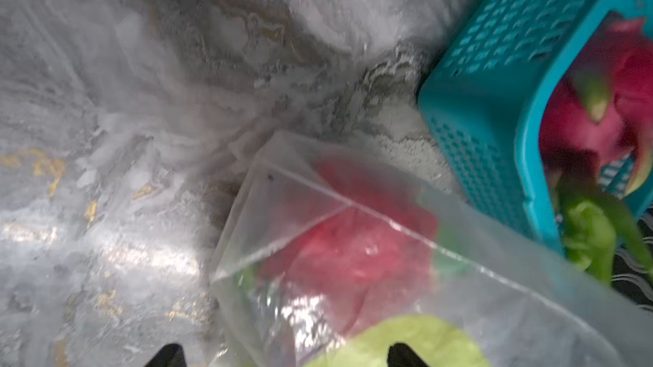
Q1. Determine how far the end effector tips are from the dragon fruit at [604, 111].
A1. 0.29 metres

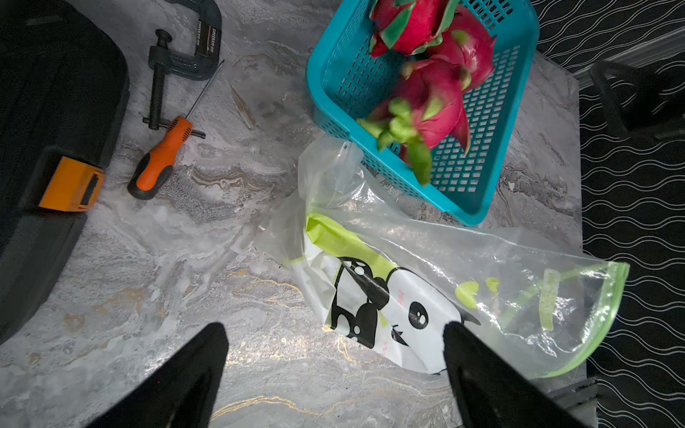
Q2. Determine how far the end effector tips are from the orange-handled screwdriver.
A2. 0.23 metres

